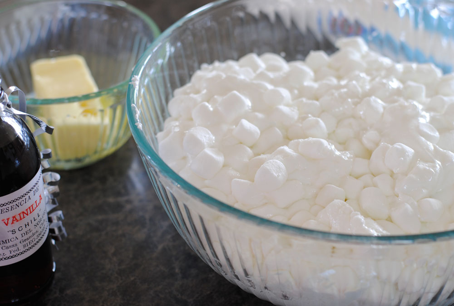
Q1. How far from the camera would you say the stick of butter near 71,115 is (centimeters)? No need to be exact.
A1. 61 cm

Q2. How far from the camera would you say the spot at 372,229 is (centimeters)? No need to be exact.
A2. 46 cm

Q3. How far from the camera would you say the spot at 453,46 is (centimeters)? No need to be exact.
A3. 67 cm

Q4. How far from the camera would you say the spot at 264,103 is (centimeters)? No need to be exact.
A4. 55 cm

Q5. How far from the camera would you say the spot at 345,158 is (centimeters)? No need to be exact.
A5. 50 cm

